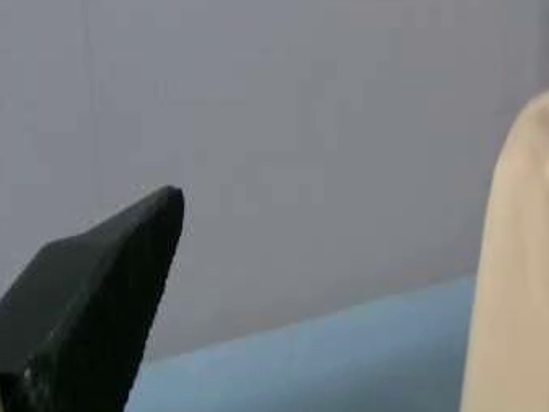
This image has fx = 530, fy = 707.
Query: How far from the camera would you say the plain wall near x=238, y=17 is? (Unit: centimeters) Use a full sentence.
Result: The camera is separated from the plain wall near x=238, y=17 by 63.7cm.
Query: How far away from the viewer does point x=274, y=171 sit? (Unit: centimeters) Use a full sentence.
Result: Along the camera's viewing axis, point x=274, y=171 is 66.4cm out.
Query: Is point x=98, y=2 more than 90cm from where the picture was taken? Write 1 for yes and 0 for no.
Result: 0
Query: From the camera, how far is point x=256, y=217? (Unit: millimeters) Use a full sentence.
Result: From the viewpoint of this photo, point x=256, y=217 is 657mm away.
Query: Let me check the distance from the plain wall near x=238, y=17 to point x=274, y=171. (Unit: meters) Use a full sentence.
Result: A straight line from the plain wall near x=238, y=17 to point x=274, y=171 would be 0.144m long.
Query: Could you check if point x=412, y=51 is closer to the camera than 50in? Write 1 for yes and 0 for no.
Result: 1
